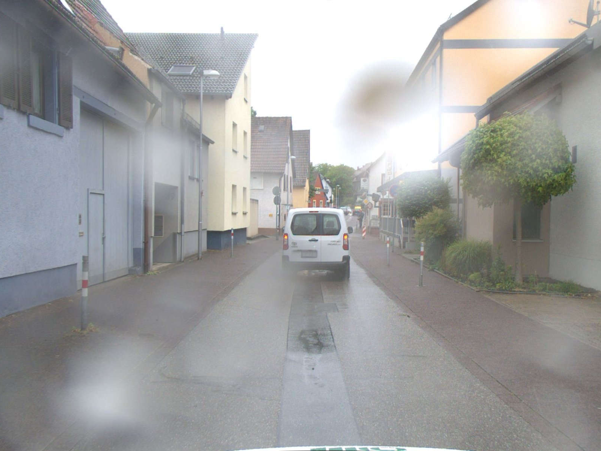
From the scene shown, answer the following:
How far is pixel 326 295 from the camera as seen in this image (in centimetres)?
1280

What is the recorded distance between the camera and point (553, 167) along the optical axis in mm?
12881

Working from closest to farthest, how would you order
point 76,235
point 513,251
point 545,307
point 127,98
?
point 545,307, point 76,235, point 127,98, point 513,251

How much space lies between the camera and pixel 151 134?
1654cm

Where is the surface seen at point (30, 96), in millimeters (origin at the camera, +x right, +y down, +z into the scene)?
(-3988, -1812, 9137)

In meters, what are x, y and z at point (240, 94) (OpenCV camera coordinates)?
(-2.94, -6.13, 29.81)

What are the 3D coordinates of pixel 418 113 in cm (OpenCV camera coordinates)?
(677, -614, 3454)

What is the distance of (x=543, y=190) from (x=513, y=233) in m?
2.97

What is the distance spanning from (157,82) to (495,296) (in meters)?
10.6

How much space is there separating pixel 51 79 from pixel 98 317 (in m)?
4.11

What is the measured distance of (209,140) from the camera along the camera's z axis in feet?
79.7

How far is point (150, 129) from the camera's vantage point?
16525 mm

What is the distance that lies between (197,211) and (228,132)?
5277 millimetres

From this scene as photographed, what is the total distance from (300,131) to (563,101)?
5673 centimetres

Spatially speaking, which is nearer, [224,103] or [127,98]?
[127,98]

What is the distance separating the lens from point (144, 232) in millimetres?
16056

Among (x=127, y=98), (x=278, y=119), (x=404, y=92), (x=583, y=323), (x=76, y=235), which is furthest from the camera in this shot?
(x=278, y=119)

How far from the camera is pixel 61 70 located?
1054 cm

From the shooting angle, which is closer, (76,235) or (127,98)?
(76,235)

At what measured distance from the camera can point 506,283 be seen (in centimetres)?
1333

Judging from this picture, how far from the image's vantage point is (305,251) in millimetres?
15067

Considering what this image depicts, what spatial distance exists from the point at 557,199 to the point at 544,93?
2653mm

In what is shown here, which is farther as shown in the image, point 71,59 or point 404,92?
point 404,92
